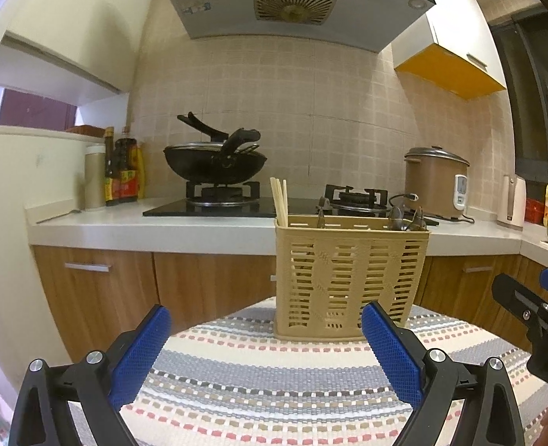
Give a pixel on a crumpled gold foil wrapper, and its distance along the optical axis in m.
Crumpled gold foil wrapper not visible.
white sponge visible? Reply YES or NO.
NO.
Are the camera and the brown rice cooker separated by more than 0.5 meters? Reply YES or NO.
YES.
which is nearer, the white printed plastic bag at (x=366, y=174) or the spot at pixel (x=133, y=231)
No white printed plastic bag in view.
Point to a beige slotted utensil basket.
(x=349, y=279)
